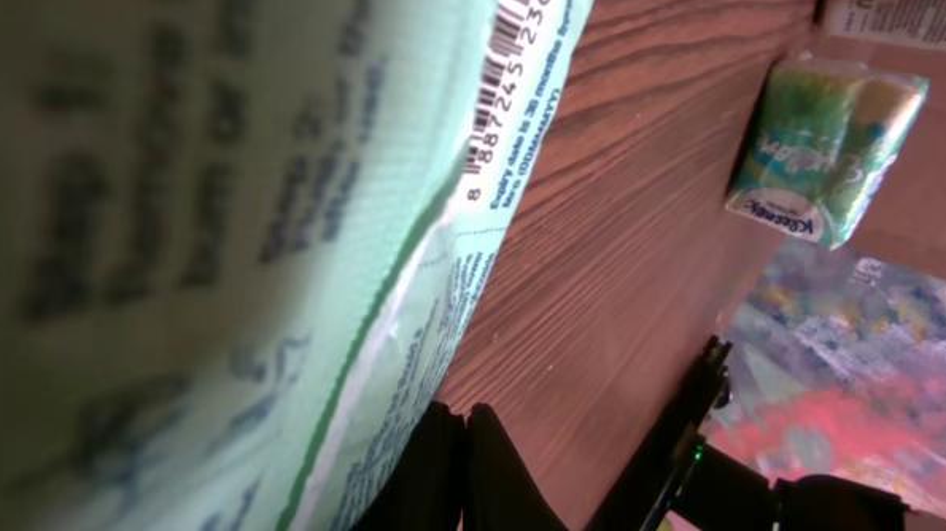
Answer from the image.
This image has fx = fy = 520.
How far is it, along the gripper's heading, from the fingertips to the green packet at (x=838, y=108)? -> Approx. 13.4 cm.
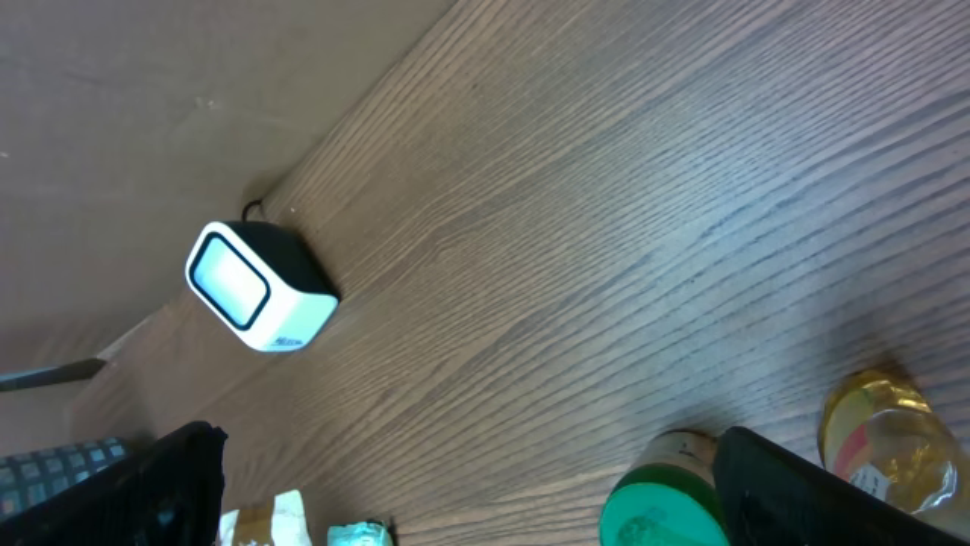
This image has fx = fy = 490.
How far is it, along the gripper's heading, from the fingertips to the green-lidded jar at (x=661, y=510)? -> Approx. 10.1 cm.
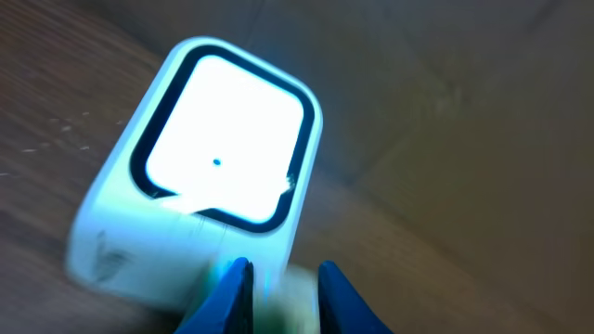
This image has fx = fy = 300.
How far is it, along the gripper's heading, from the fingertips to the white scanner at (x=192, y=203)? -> Approx. 3.7 cm.
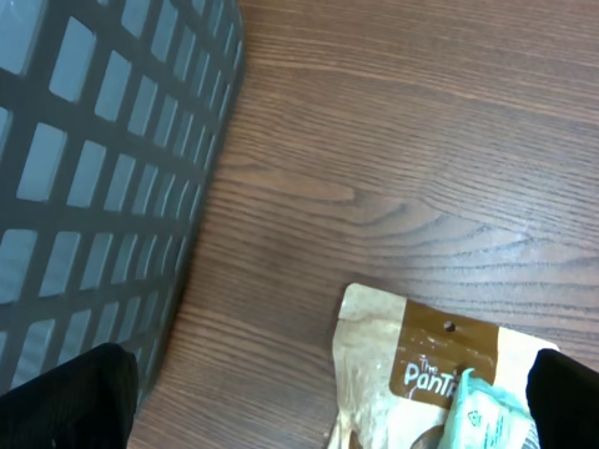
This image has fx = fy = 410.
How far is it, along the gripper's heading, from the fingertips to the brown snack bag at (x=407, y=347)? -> Approx. 14.0 cm.
